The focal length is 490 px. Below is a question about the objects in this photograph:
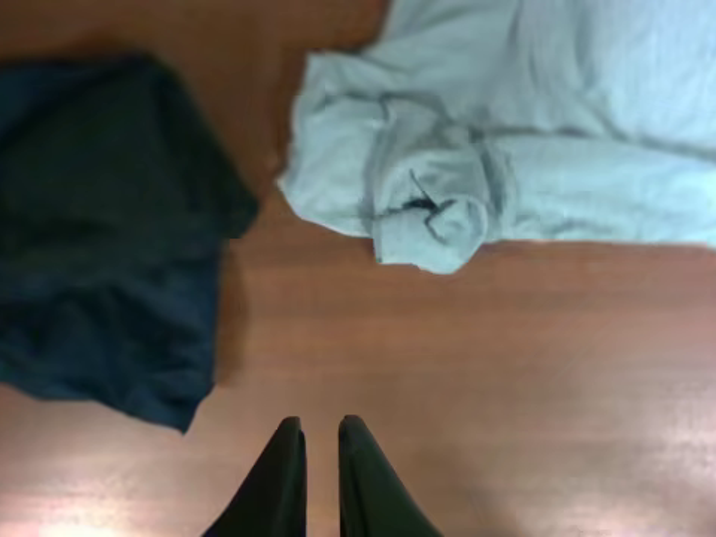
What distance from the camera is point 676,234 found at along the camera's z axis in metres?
0.438

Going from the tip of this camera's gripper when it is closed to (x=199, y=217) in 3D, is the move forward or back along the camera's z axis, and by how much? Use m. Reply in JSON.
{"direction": "forward", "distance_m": 0.266}

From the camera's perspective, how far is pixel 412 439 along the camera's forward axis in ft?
1.435

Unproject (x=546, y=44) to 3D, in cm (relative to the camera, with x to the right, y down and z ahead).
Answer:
(16.6, -19.9, 43.7)

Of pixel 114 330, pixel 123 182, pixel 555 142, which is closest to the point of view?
pixel 123 182

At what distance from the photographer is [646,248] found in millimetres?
439

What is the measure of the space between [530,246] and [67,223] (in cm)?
38.9

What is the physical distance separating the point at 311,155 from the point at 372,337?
0.553 feet

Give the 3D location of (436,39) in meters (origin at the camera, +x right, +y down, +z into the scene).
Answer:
(0.069, -0.205, 0.436)

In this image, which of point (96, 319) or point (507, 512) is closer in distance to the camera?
point (96, 319)

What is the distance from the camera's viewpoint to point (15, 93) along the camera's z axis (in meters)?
0.402

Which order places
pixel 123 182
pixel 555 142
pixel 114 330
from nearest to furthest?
pixel 123 182 → pixel 114 330 → pixel 555 142

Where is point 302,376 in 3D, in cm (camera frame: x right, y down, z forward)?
(-5.1, 9.8, 43.7)

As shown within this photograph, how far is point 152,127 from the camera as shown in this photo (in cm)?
33.8

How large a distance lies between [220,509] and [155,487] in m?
0.063

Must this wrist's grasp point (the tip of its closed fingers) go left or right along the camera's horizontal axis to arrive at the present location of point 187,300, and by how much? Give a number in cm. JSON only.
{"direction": "left", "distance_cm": 13.6}

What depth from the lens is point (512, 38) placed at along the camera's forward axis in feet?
1.435

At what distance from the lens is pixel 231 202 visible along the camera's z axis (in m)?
0.403

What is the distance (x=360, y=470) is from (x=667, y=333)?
45.7 centimetres

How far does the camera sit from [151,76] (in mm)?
346

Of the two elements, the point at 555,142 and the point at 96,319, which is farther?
the point at 555,142

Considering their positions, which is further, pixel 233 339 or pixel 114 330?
pixel 233 339

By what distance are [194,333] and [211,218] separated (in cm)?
9.8

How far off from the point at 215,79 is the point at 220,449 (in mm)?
340

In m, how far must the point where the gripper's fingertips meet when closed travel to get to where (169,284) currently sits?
0.335

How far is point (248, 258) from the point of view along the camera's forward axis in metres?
0.436

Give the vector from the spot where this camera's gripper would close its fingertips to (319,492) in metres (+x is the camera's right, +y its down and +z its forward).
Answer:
(-0.028, 0.170, 0.342)
